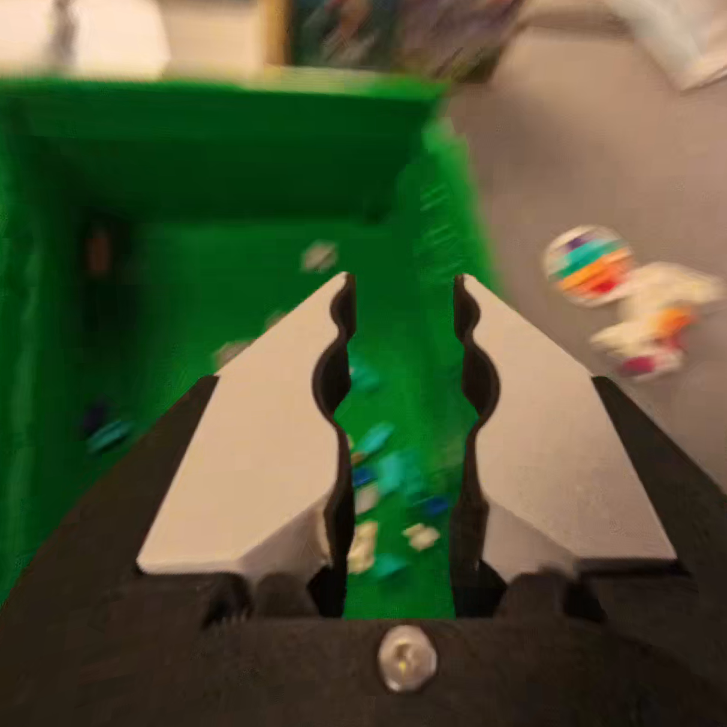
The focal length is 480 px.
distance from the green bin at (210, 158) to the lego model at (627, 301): 11.9 inches
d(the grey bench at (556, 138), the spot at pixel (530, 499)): 16.2 inches
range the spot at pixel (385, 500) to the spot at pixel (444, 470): 1.5 inches
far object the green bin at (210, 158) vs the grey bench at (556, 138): the grey bench
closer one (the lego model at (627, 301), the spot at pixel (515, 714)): the spot at pixel (515, 714)
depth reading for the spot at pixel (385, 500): 10.9 inches
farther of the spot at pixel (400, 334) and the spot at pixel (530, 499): the spot at pixel (400, 334)
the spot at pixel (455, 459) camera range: 10.1 inches
